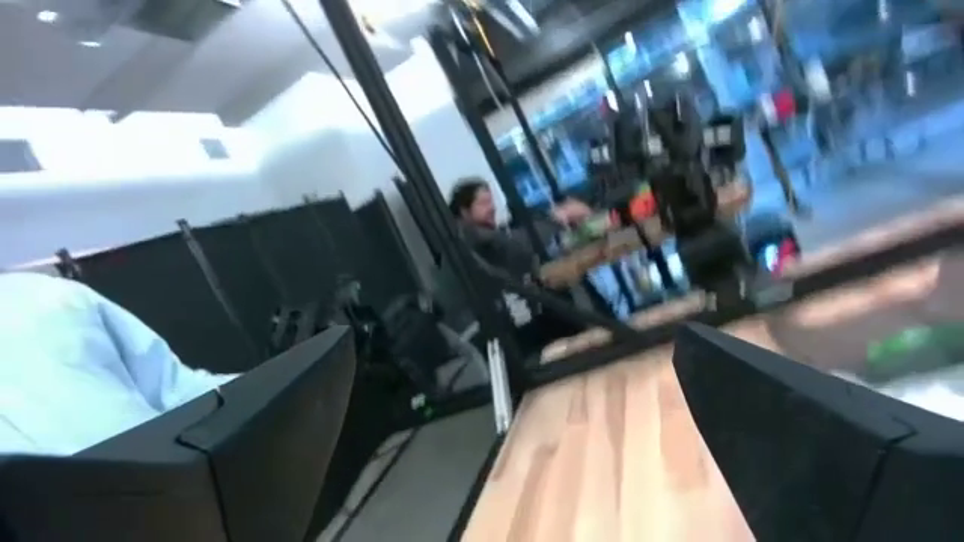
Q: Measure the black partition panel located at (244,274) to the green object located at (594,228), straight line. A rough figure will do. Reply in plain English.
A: ~1.43 m
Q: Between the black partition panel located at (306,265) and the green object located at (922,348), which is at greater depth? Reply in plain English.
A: Farther: the black partition panel
